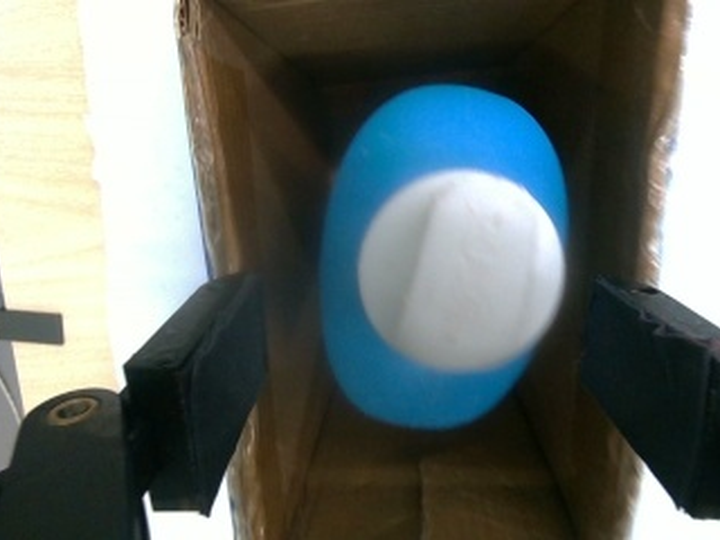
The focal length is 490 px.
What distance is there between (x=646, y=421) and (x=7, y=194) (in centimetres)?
35.9

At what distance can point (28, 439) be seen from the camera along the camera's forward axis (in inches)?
2.29

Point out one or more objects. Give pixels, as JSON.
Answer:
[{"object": "bottle", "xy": [442, 253]}]

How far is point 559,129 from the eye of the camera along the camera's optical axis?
0.154 metres

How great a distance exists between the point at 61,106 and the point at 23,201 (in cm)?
6.5

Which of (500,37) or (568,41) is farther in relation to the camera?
(500,37)

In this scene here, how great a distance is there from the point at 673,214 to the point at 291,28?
222 millimetres

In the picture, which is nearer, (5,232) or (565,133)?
(565,133)

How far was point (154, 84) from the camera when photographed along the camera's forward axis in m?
0.272

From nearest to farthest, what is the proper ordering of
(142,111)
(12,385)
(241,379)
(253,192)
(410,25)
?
(241,379)
(253,192)
(410,25)
(142,111)
(12,385)

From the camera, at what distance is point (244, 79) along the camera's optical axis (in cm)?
12.8

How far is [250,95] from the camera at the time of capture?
0.436 feet

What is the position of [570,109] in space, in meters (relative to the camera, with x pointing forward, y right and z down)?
(0.145, 0.063, -0.048)

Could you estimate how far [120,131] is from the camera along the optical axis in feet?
0.918

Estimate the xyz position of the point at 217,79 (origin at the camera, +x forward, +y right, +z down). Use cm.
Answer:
(10.8, -3.1, -4.2)

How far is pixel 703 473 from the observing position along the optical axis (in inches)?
2.57

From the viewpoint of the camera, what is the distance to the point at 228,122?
114mm

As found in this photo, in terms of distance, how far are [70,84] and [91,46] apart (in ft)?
0.095
